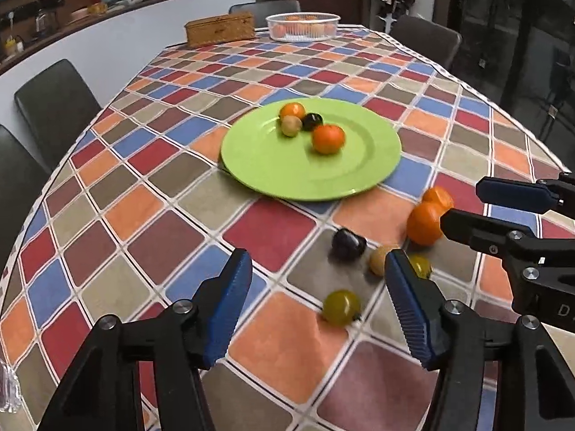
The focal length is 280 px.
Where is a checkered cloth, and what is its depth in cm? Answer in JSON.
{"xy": [141, 216], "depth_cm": 25.6}
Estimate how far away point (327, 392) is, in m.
0.144
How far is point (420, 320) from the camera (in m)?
0.073
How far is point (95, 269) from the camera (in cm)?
20.0
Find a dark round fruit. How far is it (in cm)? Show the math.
Pixel: (347, 246)
Endpoints: (332, 238), (362, 254)
Apparent span = √((362 - 332)² + (254 - 238)²) = 34 px
True span ≈ 2.7 cm
Distance from the camera = focal length · true span / apparent span = 280 · 2.7 / 34 = 22.2 cm
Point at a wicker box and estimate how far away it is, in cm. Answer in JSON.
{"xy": [235, 26], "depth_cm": 82.8}
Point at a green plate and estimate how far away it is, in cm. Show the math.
Pixel: (277, 165)
Endpoints: (221, 149), (400, 149)
Apparent span = 400 - 221 = 179 px
True span ≈ 21.3 cm
Distance from the camera = focal length · true span / apparent span = 280 · 21.3 / 179 = 33.3 cm
